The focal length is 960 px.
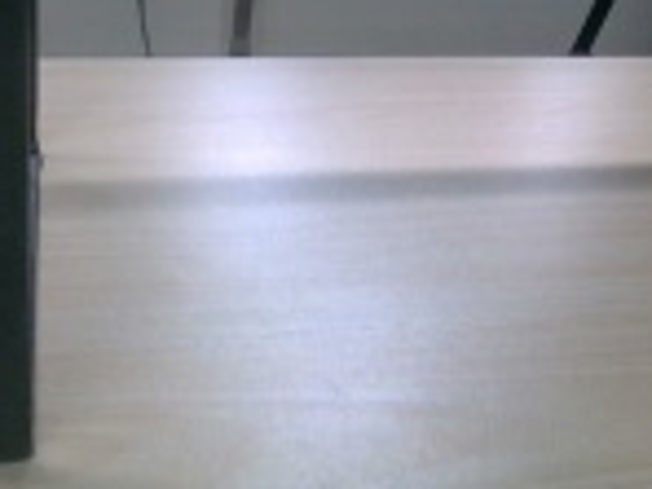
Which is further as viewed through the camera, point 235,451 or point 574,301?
point 574,301

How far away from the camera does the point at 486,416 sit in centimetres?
25.0

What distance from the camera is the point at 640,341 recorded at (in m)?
0.29

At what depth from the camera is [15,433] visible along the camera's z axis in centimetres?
21.6

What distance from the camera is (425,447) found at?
23.7 cm

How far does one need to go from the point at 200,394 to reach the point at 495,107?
0.973 ft

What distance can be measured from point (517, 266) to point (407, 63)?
26.2 centimetres

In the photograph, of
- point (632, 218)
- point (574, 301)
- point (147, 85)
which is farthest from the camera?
point (147, 85)

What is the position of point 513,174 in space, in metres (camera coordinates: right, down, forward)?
(0.078, -0.030, 0.413)

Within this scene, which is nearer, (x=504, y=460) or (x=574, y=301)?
(x=504, y=460)

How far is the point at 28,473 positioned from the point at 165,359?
5.7cm

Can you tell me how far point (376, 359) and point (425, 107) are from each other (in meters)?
0.24

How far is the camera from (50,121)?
42.8 centimetres

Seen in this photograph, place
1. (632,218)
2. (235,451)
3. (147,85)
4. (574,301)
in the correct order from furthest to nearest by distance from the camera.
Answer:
1. (147,85)
2. (632,218)
3. (574,301)
4. (235,451)

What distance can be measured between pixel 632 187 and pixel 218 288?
0.20 meters

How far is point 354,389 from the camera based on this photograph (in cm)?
25.5

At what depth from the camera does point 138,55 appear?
5.170 feet

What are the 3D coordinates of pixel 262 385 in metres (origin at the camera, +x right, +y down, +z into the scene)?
(-0.017, 0.037, 0.255)

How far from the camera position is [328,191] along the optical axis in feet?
1.24

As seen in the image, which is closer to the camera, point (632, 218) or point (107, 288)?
point (107, 288)

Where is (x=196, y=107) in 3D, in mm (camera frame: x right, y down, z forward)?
(-64, -66, 460)

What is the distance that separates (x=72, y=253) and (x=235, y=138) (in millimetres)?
130

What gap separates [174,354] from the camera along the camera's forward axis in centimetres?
26.4
